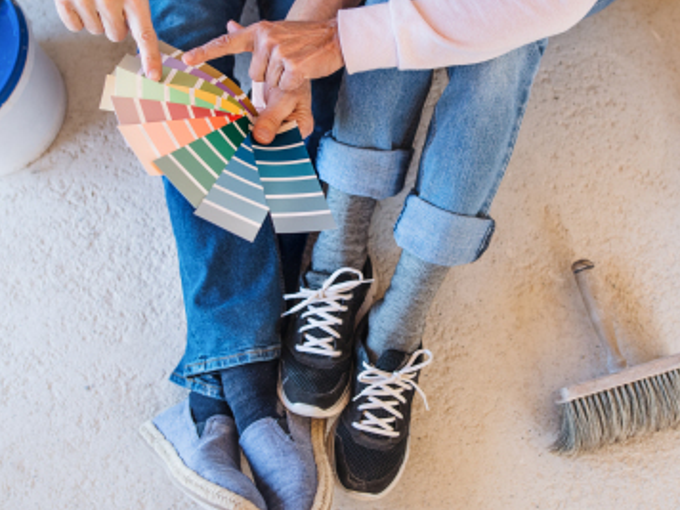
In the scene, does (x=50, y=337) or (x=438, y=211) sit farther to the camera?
(x=50, y=337)

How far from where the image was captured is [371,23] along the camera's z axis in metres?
0.64

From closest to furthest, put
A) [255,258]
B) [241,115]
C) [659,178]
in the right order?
[241,115]
[255,258]
[659,178]

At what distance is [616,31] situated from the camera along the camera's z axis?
1055mm

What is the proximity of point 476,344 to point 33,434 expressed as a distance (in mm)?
653

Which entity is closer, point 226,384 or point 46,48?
point 226,384

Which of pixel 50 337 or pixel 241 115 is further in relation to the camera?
pixel 50 337

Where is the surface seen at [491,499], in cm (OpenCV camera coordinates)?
(22, 34, 91)

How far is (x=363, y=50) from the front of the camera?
0.65 meters

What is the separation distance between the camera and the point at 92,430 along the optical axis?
95 centimetres

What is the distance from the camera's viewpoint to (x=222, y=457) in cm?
83

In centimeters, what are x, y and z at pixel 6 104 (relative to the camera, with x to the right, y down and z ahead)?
(-45, -21, 89)

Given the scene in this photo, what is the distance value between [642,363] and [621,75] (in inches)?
18.9

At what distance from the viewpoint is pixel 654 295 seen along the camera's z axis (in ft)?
3.17

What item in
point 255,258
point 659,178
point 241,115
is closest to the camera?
point 241,115

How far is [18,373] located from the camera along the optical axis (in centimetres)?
97

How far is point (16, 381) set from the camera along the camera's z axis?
0.97m

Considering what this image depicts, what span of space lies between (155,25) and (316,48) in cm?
25

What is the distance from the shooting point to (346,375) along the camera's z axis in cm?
90

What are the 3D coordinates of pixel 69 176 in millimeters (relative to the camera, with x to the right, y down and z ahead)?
(-423, -124, 1034)

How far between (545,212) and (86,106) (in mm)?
758

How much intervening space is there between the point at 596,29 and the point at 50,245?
95cm

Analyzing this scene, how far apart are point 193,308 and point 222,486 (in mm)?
219
